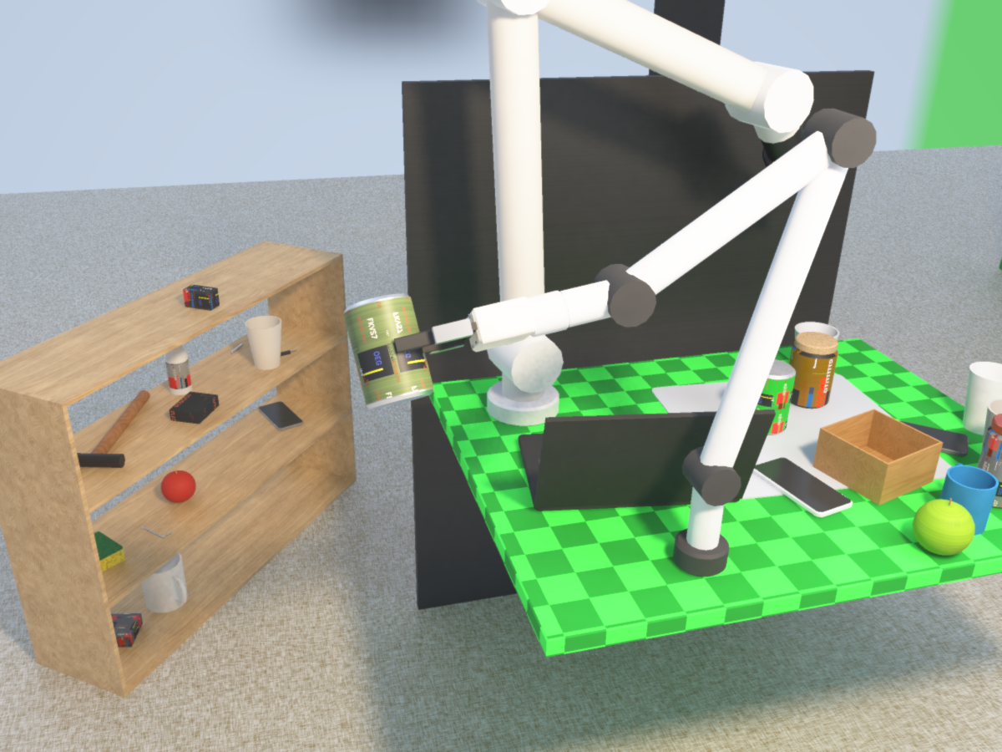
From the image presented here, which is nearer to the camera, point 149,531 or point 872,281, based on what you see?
point 149,531

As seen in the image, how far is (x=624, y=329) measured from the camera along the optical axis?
191.4cm

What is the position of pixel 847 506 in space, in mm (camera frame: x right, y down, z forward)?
(503, 190, 1350)

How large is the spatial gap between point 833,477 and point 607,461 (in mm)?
402

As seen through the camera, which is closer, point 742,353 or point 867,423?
point 742,353

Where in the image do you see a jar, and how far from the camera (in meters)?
(813,368), 1.596 meters

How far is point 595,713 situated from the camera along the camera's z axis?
71.56 inches

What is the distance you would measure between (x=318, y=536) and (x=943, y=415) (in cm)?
145.5

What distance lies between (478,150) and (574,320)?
29.68 inches

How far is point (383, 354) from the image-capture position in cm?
95.8

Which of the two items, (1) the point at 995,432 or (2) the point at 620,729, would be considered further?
(2) the point at 620,729

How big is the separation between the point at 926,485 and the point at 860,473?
12.5cm

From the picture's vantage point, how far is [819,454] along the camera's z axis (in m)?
1.441

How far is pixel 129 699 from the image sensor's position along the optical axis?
1831mm

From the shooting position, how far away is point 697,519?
3.906ft

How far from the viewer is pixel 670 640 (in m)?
2.009

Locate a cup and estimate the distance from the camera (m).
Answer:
(981, 393), 1.534 m

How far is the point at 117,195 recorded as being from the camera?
5.151 m

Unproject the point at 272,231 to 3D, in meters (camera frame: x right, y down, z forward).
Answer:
(-1.132, -0.714, 4.602)
